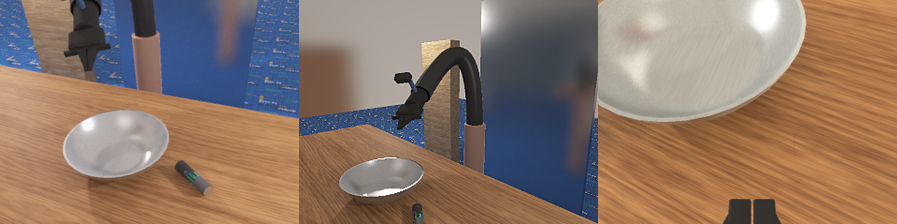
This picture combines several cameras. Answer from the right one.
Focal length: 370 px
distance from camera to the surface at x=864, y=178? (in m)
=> Maybe 0.233 m.
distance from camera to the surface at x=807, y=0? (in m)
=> Maybe 0.342 m.
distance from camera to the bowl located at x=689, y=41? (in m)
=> Maybe 0.320 m.
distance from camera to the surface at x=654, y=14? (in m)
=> Maybe 0.325 m.
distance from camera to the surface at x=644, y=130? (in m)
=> Maybe 0.274 m.
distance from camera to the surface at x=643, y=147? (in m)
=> Maybe 0.265 m.
